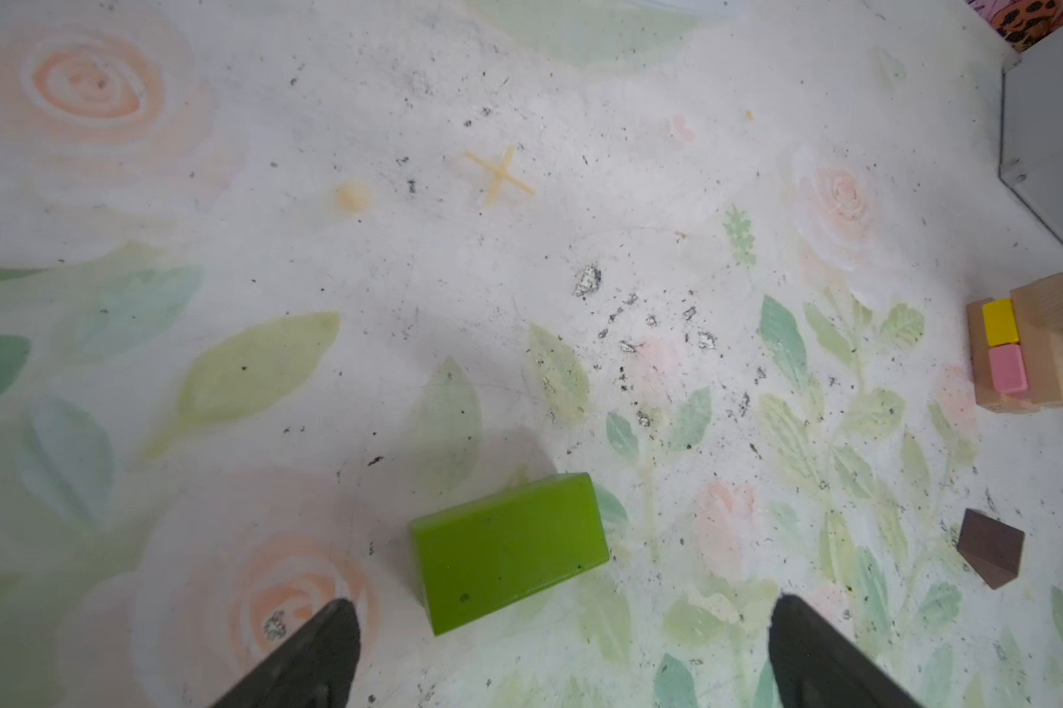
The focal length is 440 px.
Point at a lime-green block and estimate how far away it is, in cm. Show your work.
Pixel: (509, 550)
Edge pixels: (421, 579), (601, 519)
Span in the image = √((601 − 421)² + (579 − 519)²) = 190 px
Physical span ≈ 6.0 cm
Distance from the camera = focal length × physical span ÷ span in the image = 440 × 6.0 ÷ 190 = 13.9 cm
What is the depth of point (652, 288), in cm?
21.9
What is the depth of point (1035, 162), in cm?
37.7
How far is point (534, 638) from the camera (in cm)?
16.5
